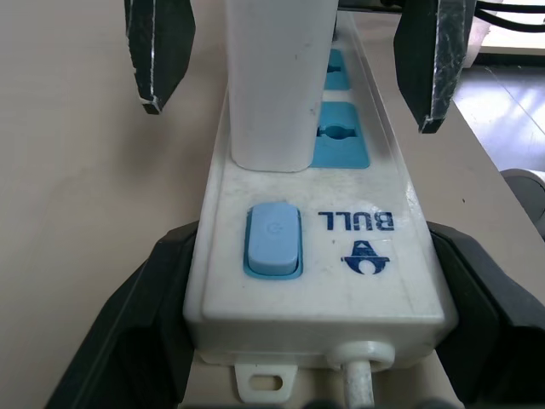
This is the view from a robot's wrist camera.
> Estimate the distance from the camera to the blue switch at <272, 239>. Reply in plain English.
From where the picture was taken, the blue switch at <272, 239> is about 7.6 centimetres away.
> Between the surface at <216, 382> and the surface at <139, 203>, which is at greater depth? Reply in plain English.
Depth comparison of the surface at <216, 382> and the surface at <139, 203>: the farther is the surface at <139, 203>.
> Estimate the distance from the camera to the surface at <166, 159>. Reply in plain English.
The camera sees the surface at <166, 159> at a depth of 13.7 centimetres.
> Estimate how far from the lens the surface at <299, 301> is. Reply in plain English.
The image puts the surface at <299, 301> at a depth of 6.9 centimetres.
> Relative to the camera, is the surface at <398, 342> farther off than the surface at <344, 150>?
no
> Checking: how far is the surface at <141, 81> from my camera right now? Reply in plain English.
Along the camera's viewing axis, the surface at <141, 81> is 7.9 centimetres out.
